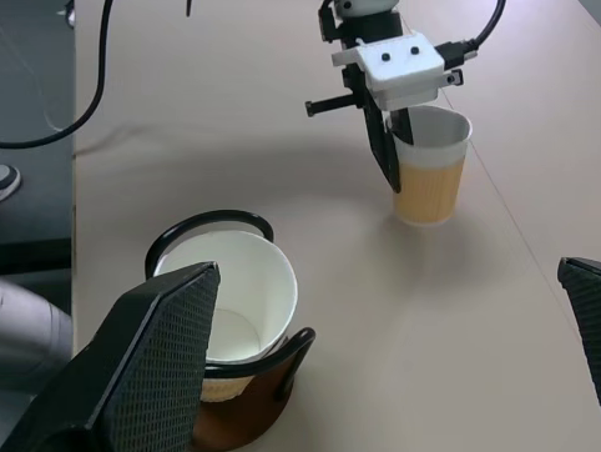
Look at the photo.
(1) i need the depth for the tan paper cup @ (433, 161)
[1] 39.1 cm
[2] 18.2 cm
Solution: 1
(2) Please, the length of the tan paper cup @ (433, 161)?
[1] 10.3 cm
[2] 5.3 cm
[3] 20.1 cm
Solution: 1
